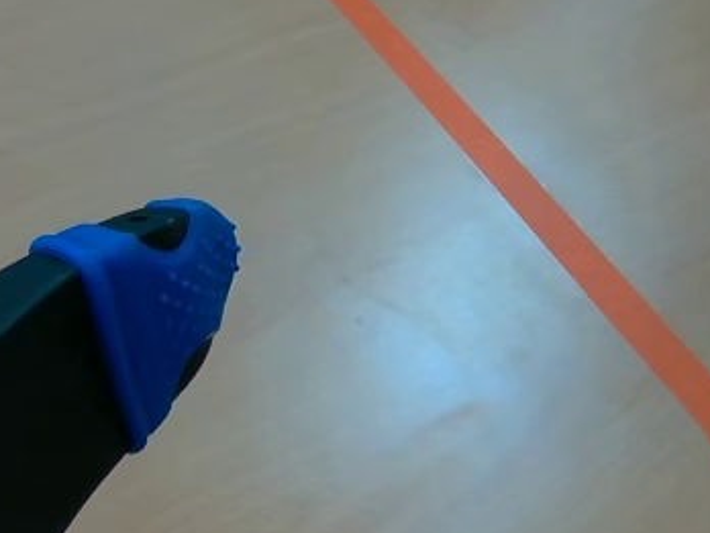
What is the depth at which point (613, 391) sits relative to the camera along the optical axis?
0.314 m

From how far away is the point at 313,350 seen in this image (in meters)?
0.335

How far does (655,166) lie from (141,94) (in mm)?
257

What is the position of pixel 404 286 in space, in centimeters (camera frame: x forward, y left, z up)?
(34.7, -2.2, -0.8)

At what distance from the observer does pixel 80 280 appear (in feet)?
0.292

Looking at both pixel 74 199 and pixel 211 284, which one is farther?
pixel 74 199

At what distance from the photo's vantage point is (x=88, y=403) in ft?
0.304

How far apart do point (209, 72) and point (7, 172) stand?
10.5 cm

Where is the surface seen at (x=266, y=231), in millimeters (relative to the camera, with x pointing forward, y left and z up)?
(367, 38, 16)

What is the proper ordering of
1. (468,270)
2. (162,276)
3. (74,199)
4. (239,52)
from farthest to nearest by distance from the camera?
(239,52) → (74,199) → (468,270) → (162,276)

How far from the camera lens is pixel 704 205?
1.167ft

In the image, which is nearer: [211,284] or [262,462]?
[211,284]

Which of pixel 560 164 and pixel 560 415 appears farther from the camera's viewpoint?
pixel 560 164

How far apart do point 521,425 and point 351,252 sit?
0.105 m

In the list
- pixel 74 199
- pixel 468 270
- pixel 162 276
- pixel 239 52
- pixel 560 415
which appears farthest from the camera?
pixel 239 52

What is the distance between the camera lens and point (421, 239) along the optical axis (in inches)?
14.08

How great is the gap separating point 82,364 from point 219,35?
0.371m

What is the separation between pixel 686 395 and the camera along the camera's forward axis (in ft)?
1.017

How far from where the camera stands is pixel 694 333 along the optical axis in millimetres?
323

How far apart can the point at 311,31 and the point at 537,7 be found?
127 mm

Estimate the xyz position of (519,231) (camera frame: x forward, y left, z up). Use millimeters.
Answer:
(356, -74, 16)

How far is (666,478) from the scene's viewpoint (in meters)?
0.294

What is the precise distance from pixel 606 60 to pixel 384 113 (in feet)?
0.407
